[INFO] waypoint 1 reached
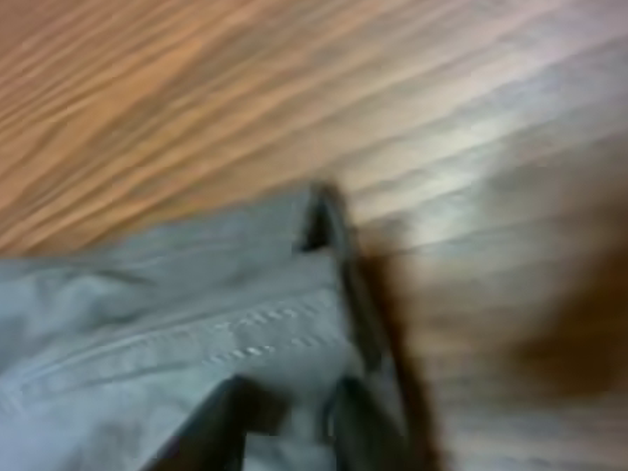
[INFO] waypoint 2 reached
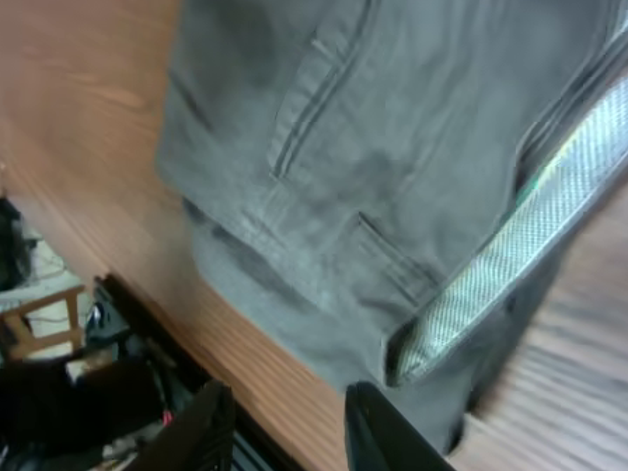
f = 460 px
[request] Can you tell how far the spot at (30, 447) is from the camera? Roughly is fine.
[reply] Around 30 centimeters
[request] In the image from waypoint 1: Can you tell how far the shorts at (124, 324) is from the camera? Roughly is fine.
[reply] Around 14 centimeters
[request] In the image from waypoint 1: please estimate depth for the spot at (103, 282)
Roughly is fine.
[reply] Around 15 centimeters
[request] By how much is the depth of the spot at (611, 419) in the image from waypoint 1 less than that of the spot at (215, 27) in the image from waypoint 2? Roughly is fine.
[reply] 20 centimeters
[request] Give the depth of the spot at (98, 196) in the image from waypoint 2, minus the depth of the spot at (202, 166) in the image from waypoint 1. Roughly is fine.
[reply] 35 centimeters
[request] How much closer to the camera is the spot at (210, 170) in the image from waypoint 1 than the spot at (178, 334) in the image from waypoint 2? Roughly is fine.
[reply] 28 centimeters
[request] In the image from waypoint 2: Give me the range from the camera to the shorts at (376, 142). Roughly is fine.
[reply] Around 24 centimeters
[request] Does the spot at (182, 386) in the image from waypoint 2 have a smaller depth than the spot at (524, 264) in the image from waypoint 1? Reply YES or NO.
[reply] NO
